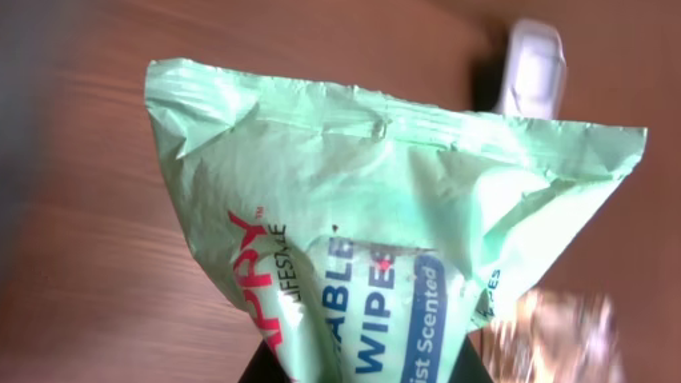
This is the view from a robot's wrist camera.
**Find the distance between point x=300, y=284 and the camera. (in centimetres)**
about 6.7 cm

**Please report the distance between the lens and point x=201, y=283. (in centimetres)**
about 41.3 cm

**Give me the depth of point x=323, y=150. (in centimetres)**
about 7.8 cm

**what's the real distance point x=323, y=150 to point x=203, y=116
(in centimetres)**
about 2.4 cm

**What's the z-distance of point x=167, y=134 from the camera, in centimetres?**
about 8.2 cm

**If you measured straight from point x=261, y=259 to point x=447, y=171 with a ruler, what would you get, in centimetres?**
about 3.6 cm

